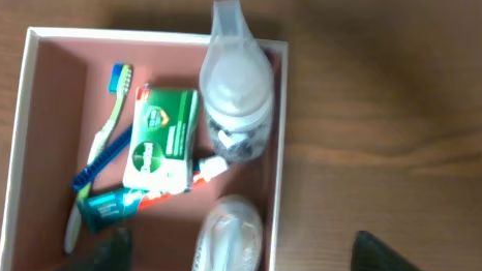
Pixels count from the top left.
Side offset from my fingertips to the toothbrush located at column 122, row 69, in centimetres? Answer: The left/right displacement of the toothbrush located at column 122, row 69 relative to the tool tip is 11.4 centimetres to the left.
The gripper should point straight at the bottle located at column 237, row 72. How far must it move in each in-plane direction, in centimetres? Answer: To center the bottle located at column 237, row 72 on the tool axis, the gripper moves 0.2 centimetres to the left and 3.1 centimetres up.
What is the distance between the camera and the bottle located at column 237, row 72, in centimetres? Answer: The bottle located at column 237, row 72 appears at a camera distance of 15.9 centimetres.
Project the fingertip-to-toothbrush located at column 122, row 69 vector onto the approach axis: how long is it, in centimetres? Answer: In the pointing direction, the distance still to close between the jaws and the toothbrush located at column 122, row 69 is 24.4 centimetres.
